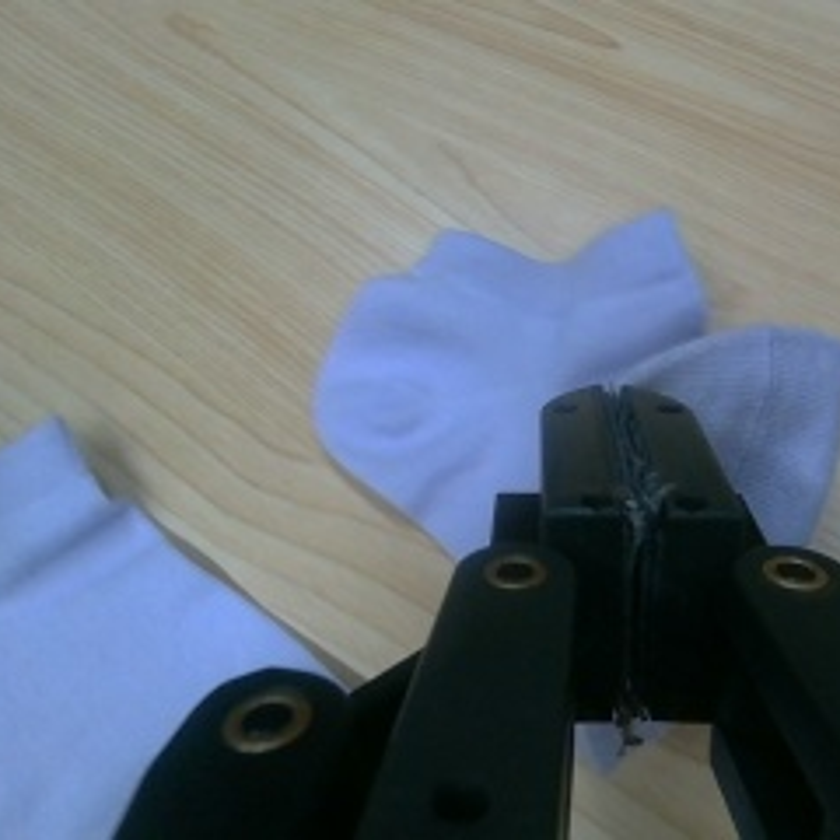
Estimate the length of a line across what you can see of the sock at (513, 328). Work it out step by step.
True size ≈ 9.1 cm
Edge pixels: (361, 479), (615, 229)
Apparent size = √((615 − 361)² + (479 − 229)²) = 356 px
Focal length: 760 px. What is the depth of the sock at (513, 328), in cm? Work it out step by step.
Distance = focal length × true size ÷ apparent size = 760 × 9.1 ÷ 356 = 19.4 cm
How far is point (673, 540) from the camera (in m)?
0.077
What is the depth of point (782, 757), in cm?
6.6
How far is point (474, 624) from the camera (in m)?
0.065
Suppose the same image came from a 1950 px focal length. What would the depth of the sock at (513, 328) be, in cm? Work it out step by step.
Distance = focal length × true size ÷ apparent size = 1950 × 9.1 ÷ 356 = 49.8 cm
